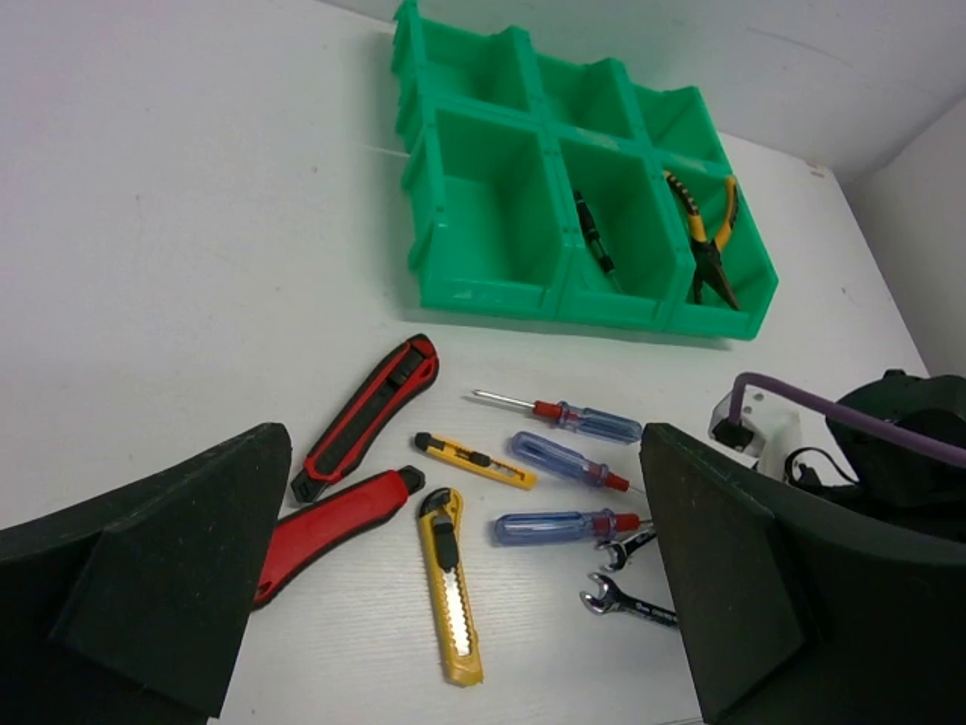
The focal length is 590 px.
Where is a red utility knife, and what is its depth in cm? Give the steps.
Pixel: (408, 370)
Opposite edges: (346, 404), (377, 432)
Size in the image = √((377 − 346)² + (432 − 404)²) = 42 px
Actual size ≈ 2.9 cm
Depth = focal length × actual size / size in the image = 590 × 2.9 / 42 = 40.7 cm
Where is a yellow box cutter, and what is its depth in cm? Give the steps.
Pixel: (441, 509)
Opposite edges: (437, 490), (460, 685)
Size in the image = √((460 − 437)² + (685 − 490)²) = 196 px
Actual size ≈ 12.4 cm
Depth = focal length × actual size / size in the image = 590 × 12.4 / 196 = 37.3 cm
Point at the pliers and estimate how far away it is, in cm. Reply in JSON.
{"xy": [710, 272], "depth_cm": 59.9}
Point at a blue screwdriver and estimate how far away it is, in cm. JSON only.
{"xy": [589, 422], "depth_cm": 49.4}
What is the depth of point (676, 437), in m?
0.13
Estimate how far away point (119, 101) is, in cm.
47.0
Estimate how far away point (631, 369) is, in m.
0.56
